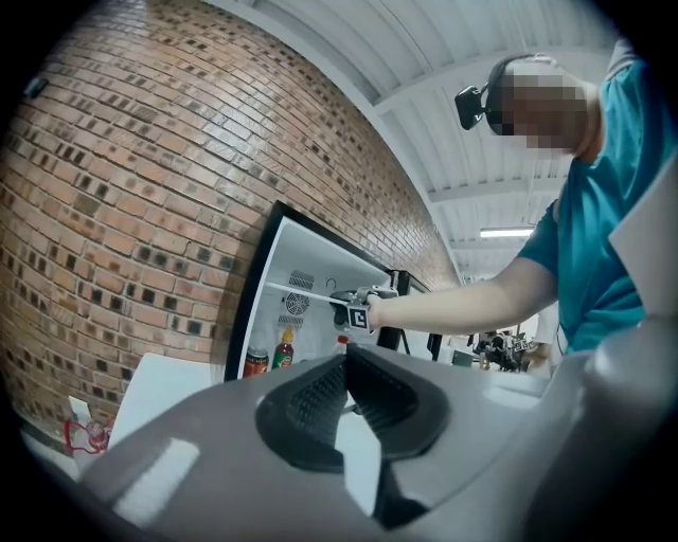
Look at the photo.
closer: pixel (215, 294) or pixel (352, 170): Pixel (215, 294).
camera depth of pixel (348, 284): 23.0 inches.
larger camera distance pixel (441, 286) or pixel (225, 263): Pixel (441, 286).
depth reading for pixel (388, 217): 44.1 inches.
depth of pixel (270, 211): 9.5 inches.
